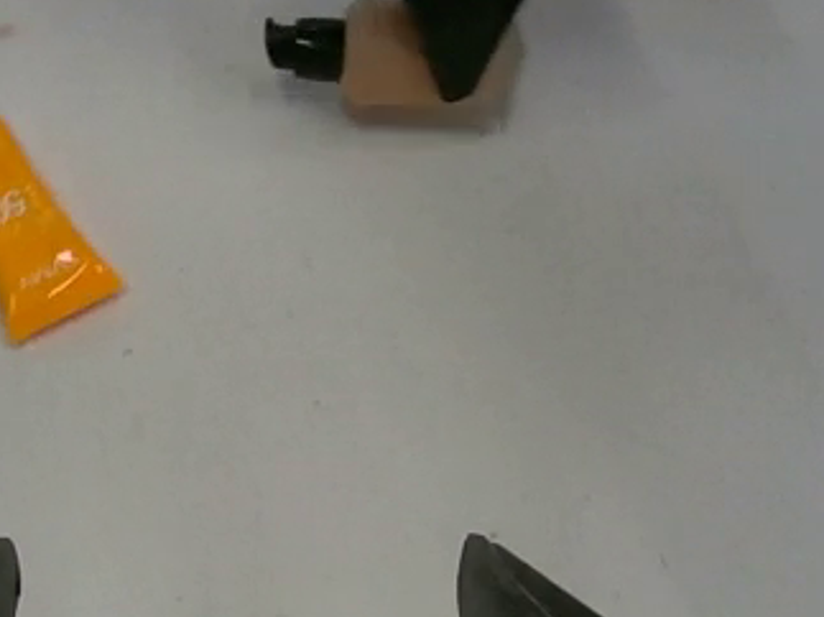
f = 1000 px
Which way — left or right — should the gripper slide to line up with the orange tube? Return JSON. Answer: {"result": "left"}
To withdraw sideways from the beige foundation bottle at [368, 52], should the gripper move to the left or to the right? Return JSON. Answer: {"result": "left"}
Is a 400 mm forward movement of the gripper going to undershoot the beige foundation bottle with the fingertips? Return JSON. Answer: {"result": false}
